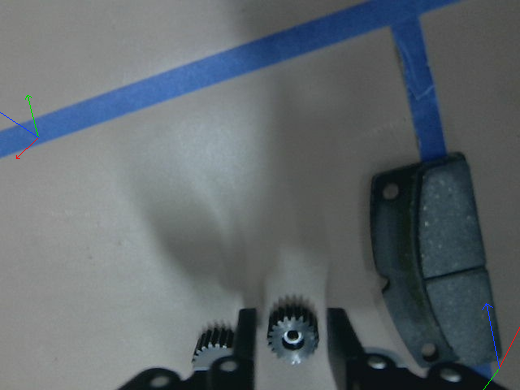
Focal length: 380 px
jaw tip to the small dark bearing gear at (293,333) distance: 4 millimeters
